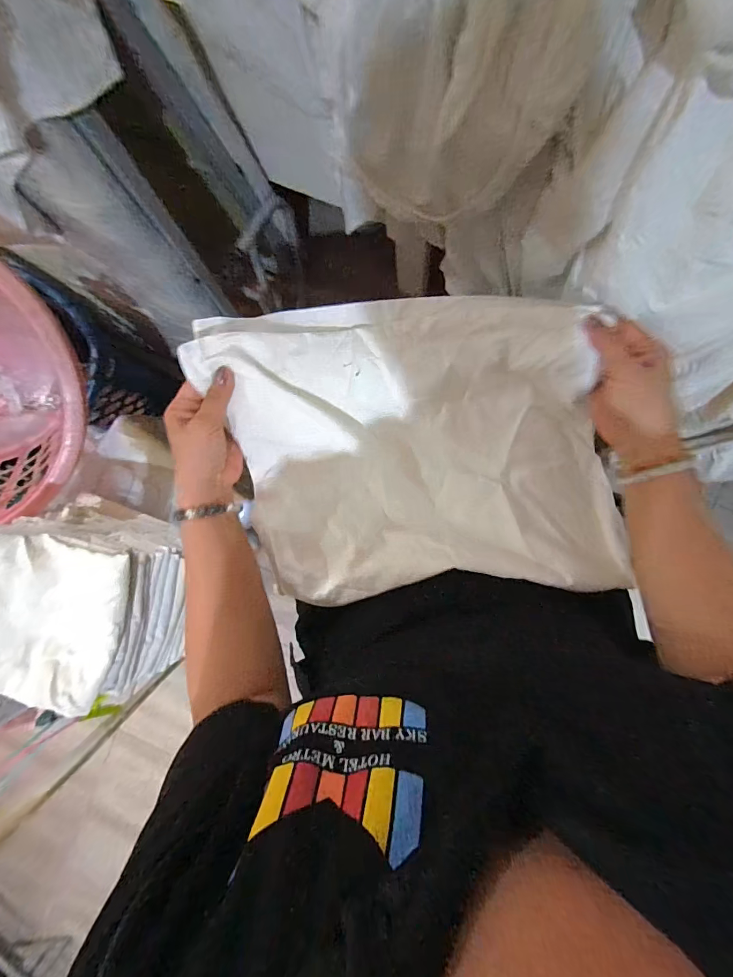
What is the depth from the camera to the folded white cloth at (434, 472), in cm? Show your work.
Edge pixels: (177, 359), (598, 359)
Actual span across the view ≈ 44.4 cm
Apparent span = 598 − 177 = 421 px
Focal length ≈ 400 px
Depth = focal length × actual span / apparent span = 400 × 44.4 / 421 = 42.2 cm
